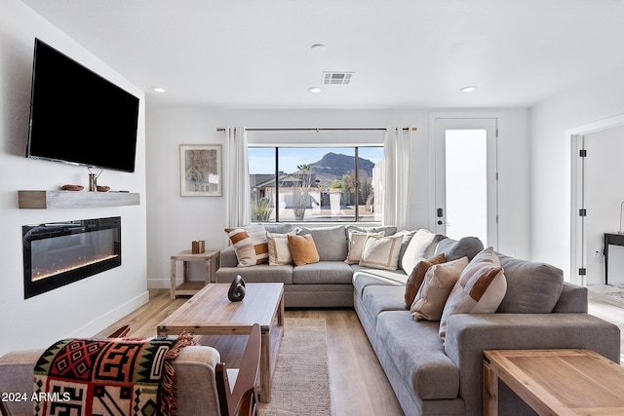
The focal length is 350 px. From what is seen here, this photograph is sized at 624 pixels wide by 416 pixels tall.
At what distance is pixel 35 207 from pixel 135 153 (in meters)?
1.34

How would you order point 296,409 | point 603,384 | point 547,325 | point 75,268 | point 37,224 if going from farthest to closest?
point 75,268 > point 37,224 > point 296,409 > point 547,325 > point 603,384

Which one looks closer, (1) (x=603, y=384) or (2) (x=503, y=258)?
(1) (x=603, y=384)

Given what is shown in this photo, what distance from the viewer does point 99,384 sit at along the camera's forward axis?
857 millimetres

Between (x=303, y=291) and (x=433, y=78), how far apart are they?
2677 mm

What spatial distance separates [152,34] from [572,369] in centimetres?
331

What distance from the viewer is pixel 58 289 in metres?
2.71

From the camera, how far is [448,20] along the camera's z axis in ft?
8.25

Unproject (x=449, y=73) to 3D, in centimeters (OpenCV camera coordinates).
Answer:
(139, -136, 354)

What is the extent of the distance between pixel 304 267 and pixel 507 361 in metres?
2.63

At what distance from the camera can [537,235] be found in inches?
185

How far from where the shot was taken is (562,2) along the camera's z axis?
7.54ft

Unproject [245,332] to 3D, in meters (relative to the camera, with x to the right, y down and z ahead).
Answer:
(-0.39, 0.74, 2.06)

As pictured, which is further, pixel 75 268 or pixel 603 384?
pixel 75 268

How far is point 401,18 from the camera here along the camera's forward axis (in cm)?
248

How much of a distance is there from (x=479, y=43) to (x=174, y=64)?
270 cm

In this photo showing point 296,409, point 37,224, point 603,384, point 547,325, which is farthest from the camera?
point 37,224

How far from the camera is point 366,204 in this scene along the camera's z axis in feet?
16.3

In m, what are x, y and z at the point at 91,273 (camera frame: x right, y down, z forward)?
(-1.98, 0.59, 3.14)

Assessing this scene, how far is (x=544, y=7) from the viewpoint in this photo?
2.35 metres

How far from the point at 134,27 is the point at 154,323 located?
2.62m

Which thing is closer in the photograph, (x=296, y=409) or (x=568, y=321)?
(x=568, y=321)

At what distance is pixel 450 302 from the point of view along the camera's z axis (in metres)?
1.98
